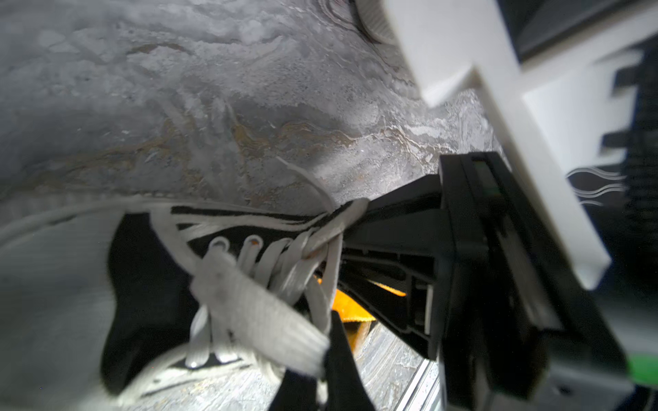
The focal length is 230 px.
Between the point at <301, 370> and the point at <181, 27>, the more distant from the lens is the point at <181, 27>.
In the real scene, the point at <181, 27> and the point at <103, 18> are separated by 4.2 cm, point to point.
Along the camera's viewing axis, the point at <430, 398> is 30.3 cm out.
